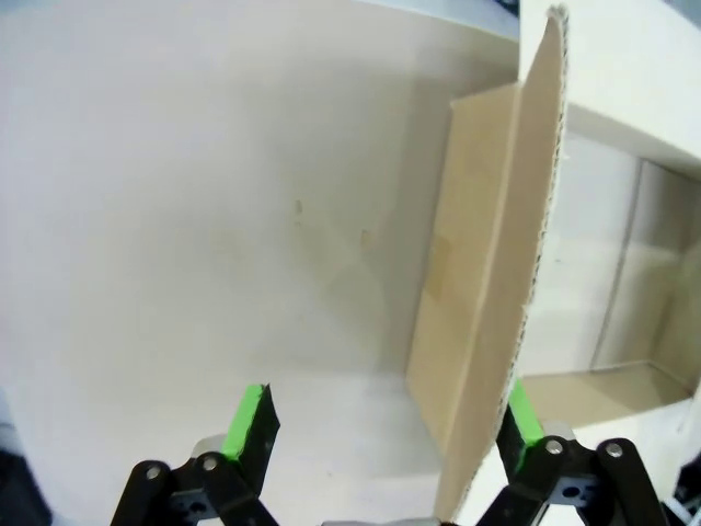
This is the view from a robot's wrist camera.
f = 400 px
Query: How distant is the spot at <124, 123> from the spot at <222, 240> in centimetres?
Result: 12.3 cm
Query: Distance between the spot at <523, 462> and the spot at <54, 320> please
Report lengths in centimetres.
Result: 37.0 cm
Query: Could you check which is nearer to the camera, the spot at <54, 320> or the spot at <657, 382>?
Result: the spot at <54, 320>
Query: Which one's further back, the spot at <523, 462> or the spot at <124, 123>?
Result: the spot at <124, 123>
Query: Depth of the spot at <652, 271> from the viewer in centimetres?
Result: 36.4 cm
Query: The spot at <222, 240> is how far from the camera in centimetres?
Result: 29.3 cm
